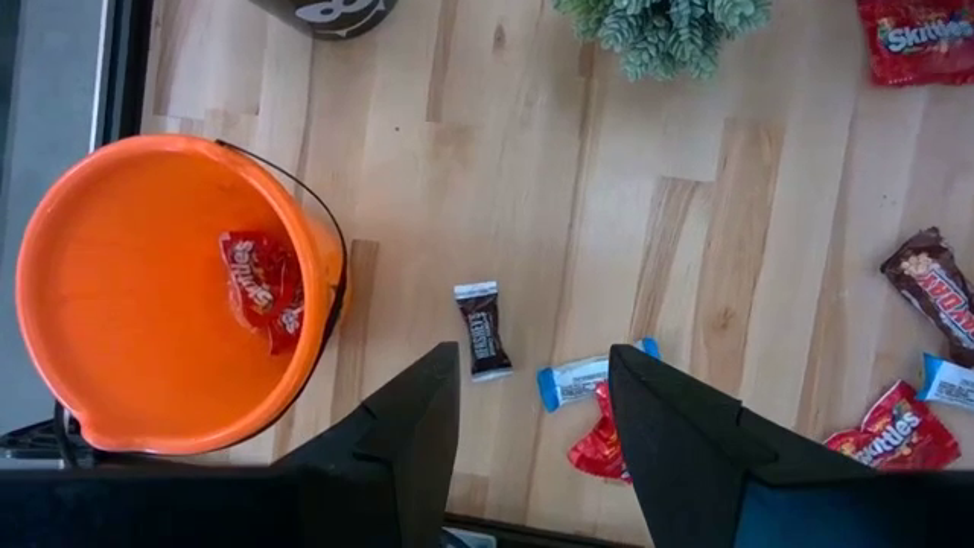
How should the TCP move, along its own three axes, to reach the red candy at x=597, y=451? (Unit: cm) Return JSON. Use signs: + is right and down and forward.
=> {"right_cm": 6.6, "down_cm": 18.3, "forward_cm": 19.5}
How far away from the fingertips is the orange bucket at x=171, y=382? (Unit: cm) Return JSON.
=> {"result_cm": 28.5}
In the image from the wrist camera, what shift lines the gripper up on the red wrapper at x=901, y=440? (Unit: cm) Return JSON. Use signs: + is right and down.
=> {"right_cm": 27.9, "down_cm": 16.9}
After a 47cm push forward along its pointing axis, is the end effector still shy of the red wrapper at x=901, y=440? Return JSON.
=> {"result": false}
